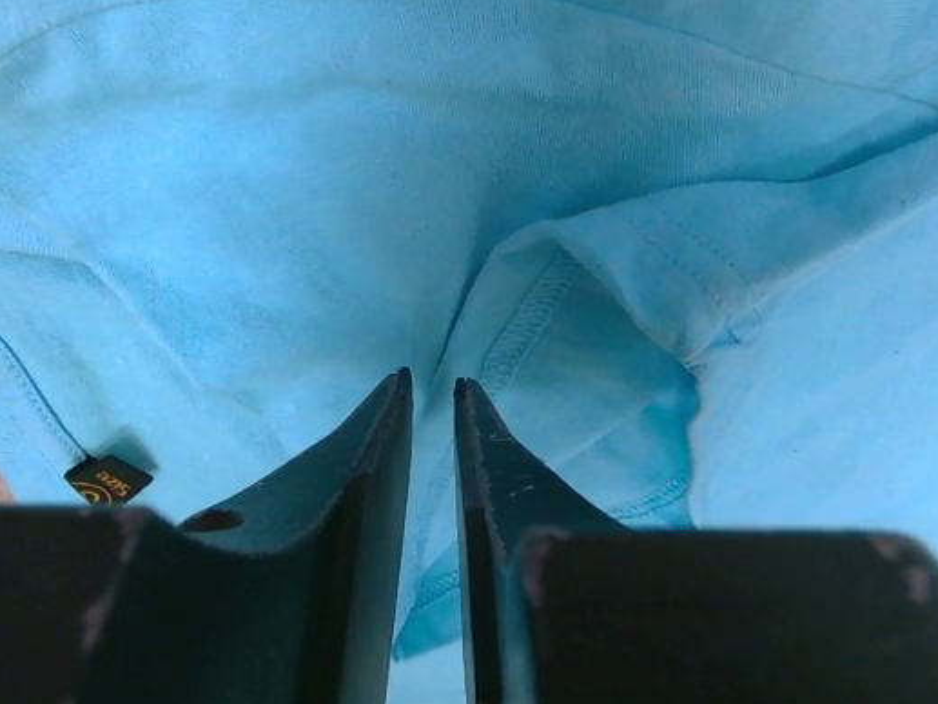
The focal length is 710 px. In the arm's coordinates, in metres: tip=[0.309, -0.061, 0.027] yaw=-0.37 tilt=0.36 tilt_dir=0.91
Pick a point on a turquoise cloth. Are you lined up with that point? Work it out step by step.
Turquoise cloth: at (666, 155)
Spot straight below the gripper: (428, 356)
Error right in the image ≈ 0.045 m
Error up in the image ≈ 0.048 m
Image right, in the arm's axes = (cos(yaw), sin(yaw)) = (cos(-0.37), sin(-0.37)) = (0.932, -0.362)
Image up, in the arm's axes = (-sin(yaw), cos(yaw)) = (0.362, 0.932)
Move = error right · image right + error up · image up = 0.045 · (0.932, -0.362) + 0.048 · (0.362, 0.932) = (0.059, 0.028) m
Target = tip + move = (0.309, -0.061) + (0.059, 0.028) = (0.368, -0.033) m
Length of the move = √(0.059² + 0.028²) = 0.065 m
Lined up (within 0.02 m)? 0.065 ≥ 0.02, so no
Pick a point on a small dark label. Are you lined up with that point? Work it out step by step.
Small dark label: at (106, 481)
Spot straight below the gripper: (428, 356)
Error right in the image ≈ -0.079 m
Error up in the image ≈ -0.033 m
Image right, in the arm's axes = (cos(yaw), sin(yaw)) = (cos(-0.37), sin(-0.37)) = (0.932, -0.362)
Image up, in the arm's axes = (-sin(yaw), cos(yaw)) = (0.362, 0.932)
Move = error right · image right + error up · image up = -0.079 · (0.932, -0.362) + (-0.033) · (0.362, 0.932) = (-0.086, -0.002) m
Target = tip + move = (0.309, -0.061) + (-0.086, -0.002) = (0.223, -0.063) m
Length of the move = √((-0.086)² + (-0.002)²) = 0.086 m
Lined up (within 0.02 m)? 0.086 ≥ 0.02, so no
